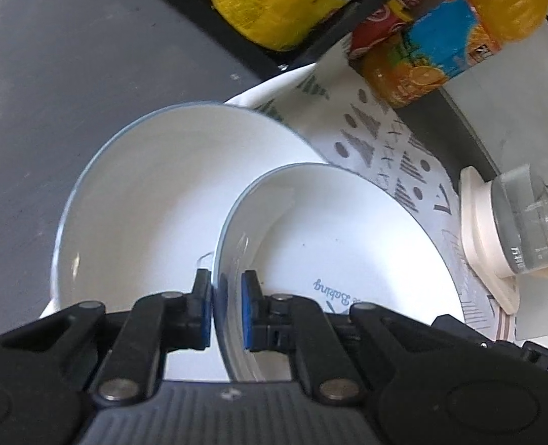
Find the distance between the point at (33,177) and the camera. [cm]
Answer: 17.8 cm
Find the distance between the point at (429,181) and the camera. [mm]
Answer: 432 mm
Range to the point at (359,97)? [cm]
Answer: 38.9 cm
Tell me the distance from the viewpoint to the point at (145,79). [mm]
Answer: 238 mm
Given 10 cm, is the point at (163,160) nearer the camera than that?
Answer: no
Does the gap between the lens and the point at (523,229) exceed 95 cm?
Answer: no
